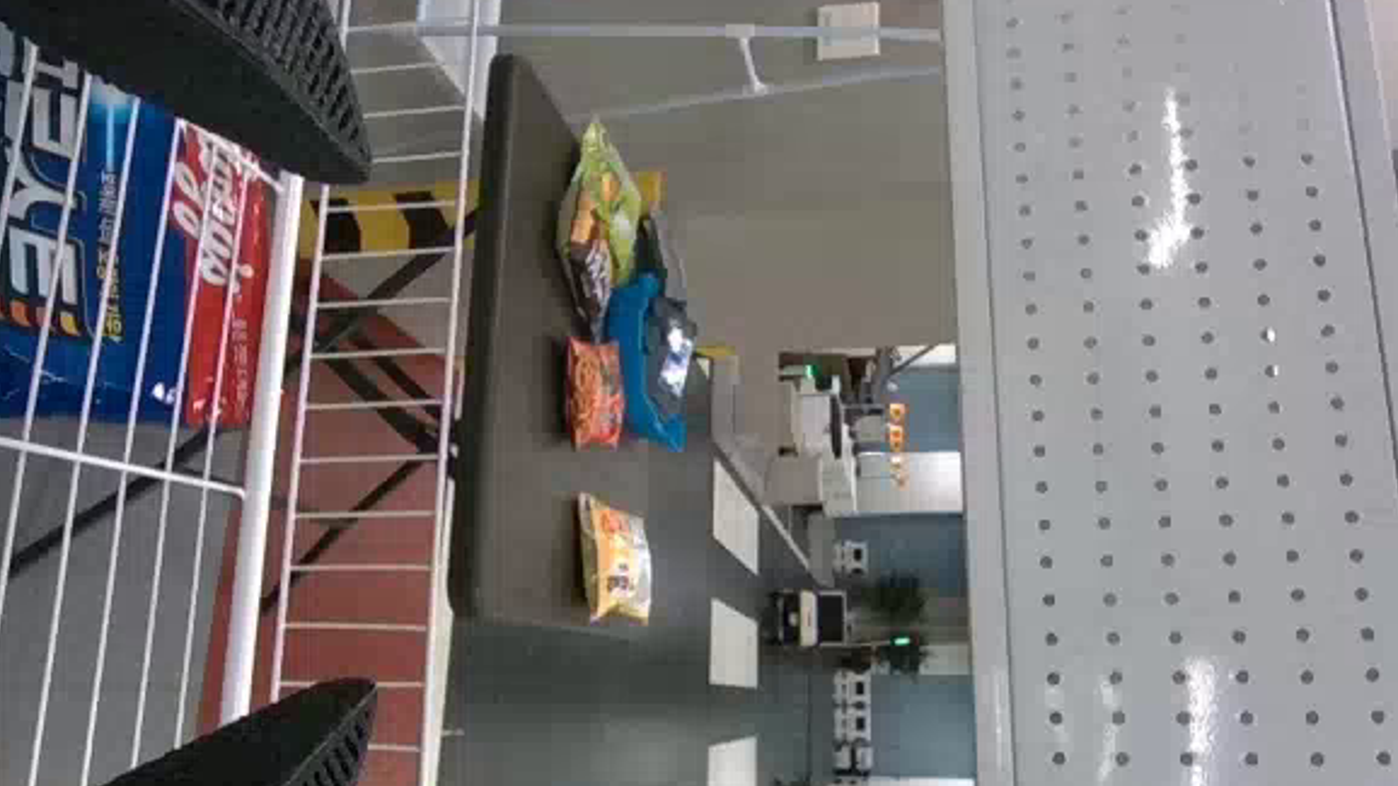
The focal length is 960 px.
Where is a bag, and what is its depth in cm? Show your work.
Location: (617, 564)
Endpoints: (613, 509), (620, 612)
Size in the image = sqrt((620 - 613)^2 + (612 - 509)^2) = 103 px
Actual size: about 16.2 cm
Distance from the camera = focal length * actual size / size in the image = 960 * 16.2 / 103 = 151.0 cm
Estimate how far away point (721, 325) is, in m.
2.318
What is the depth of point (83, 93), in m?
0.414
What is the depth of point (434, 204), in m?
1.774
